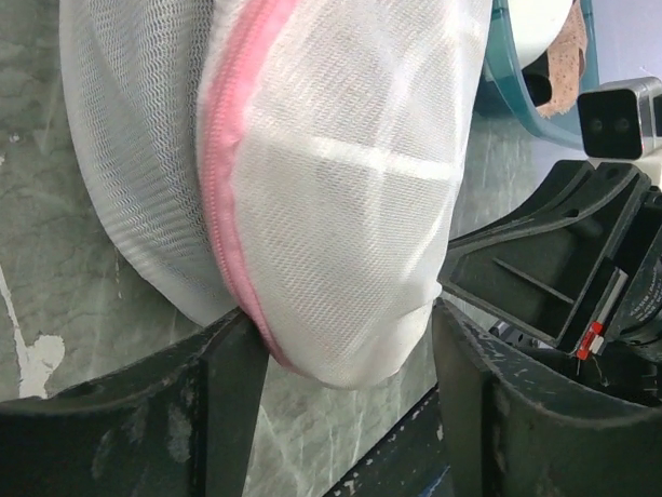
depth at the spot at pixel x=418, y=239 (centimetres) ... 13
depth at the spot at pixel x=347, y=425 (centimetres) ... 28
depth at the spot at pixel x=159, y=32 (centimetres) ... 11
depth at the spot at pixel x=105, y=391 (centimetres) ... 8
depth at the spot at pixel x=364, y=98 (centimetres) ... 11
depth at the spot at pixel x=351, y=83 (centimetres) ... 10
